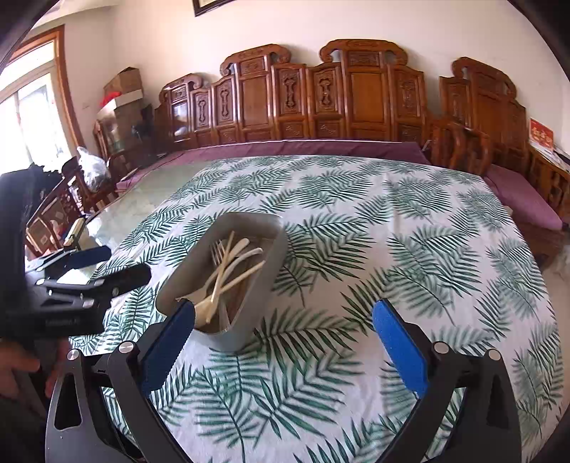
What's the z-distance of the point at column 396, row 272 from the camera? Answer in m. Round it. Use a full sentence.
Relative to the camera, the point at column 396, row 272 sits at a depth of 0.29 meters.

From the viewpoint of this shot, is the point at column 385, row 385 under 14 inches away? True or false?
true

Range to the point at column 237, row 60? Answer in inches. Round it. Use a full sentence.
From the lens, the point at column 237, row 60 is about 43 inches away.

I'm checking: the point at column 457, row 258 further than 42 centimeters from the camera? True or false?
false

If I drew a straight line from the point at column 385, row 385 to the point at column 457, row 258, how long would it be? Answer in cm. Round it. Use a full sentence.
The point at column 385, row 385 and the point at column 457, row 258 sit about 24 centimeters from each other.

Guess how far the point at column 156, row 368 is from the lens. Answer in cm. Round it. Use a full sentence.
Seen from the camera, the point at column 156, row 368 lies at a depth of 7 centimeters.

